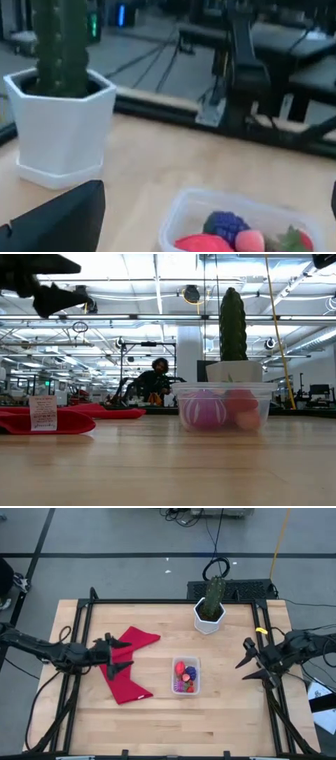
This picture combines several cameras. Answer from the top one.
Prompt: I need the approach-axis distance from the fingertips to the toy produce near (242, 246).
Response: 20.5 centimetres

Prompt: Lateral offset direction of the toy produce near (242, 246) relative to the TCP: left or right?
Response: right

